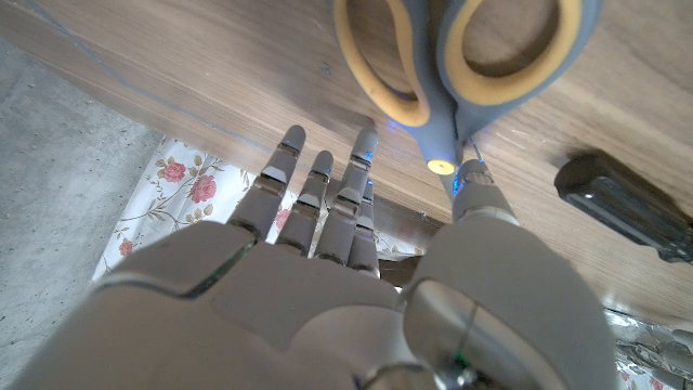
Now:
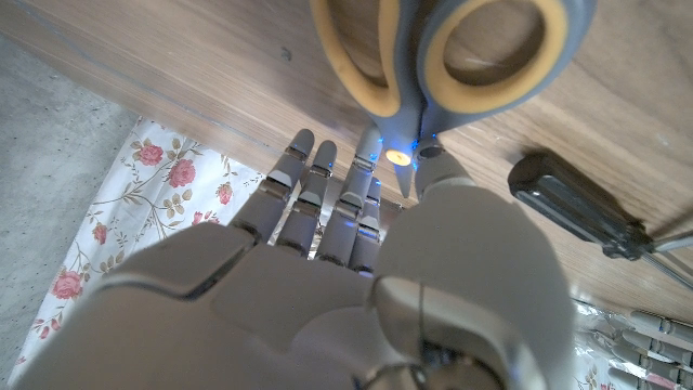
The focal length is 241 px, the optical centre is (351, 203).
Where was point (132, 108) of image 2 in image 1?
[157, 128]
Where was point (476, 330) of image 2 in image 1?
moved
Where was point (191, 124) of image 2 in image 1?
[215, 138]
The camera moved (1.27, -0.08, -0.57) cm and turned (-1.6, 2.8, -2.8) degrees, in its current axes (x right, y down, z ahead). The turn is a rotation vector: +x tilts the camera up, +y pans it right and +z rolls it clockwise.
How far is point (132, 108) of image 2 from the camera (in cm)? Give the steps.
Same point in image 1: (157, 128)
Lens distortion: small, but non-square pixels can throw off triangulation
Depth by eye ≈ 25.3 cm
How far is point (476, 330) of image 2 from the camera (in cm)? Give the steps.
Same point in image 1: it moved, so can't triangulate
Depth by eye ≈ 4.3 cm
